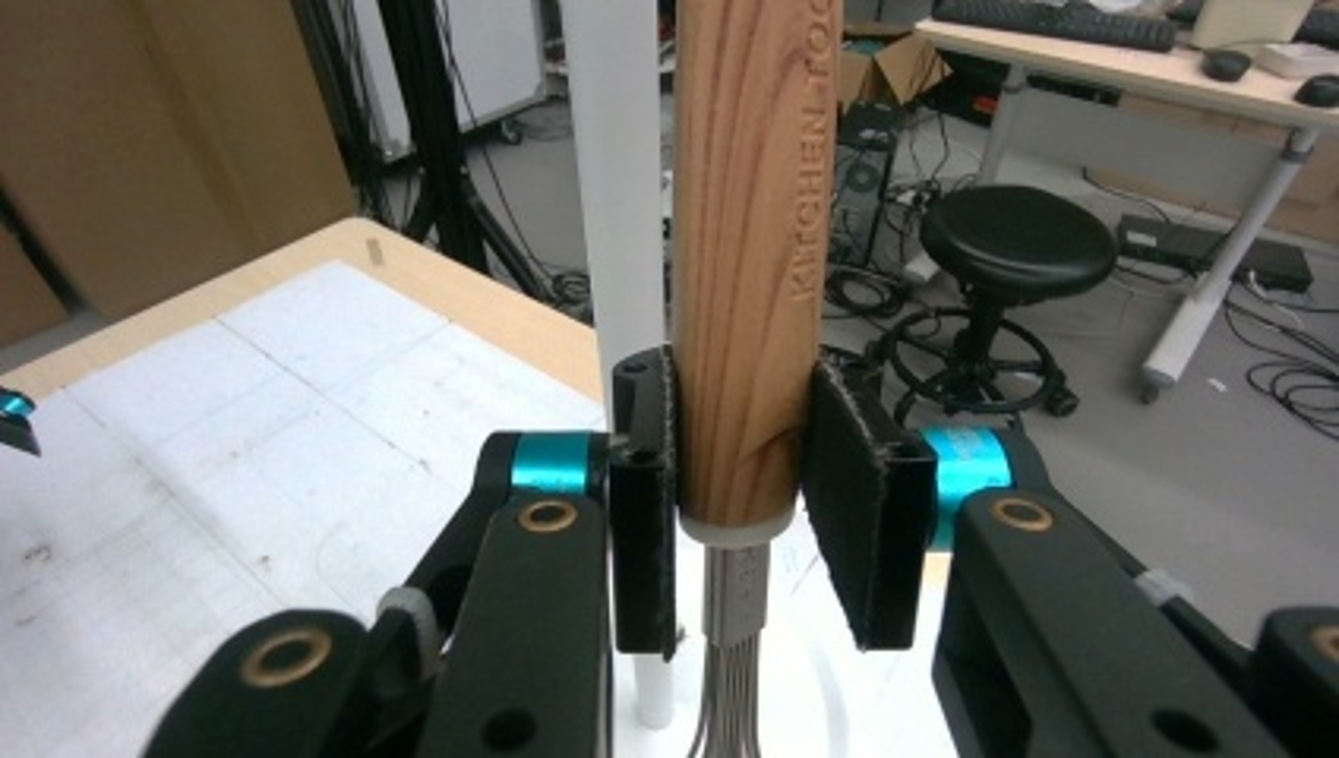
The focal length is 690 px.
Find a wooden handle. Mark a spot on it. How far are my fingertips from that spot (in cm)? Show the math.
Where the fingertips would meet: at (723, 418), depth: about 11.2 cm
Wooden handle: at (756, 77), depth: about 8.4 cm
Ahead = object depth - fingertip depth = 8.4 - 11.2 = -2.8 cm
Right of the fingertips: about 0.2 cm
Down from the fingertips: about -4.3 cm
Distance = sqrt(ahead^2 + right^2 + down^2) = sqrt((-2.8)^2 + 0.2^2 + (-4.3)^2) = 5.1 cm
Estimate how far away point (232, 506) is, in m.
0.488
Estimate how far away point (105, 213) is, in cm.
157.0
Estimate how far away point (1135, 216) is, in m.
1.977
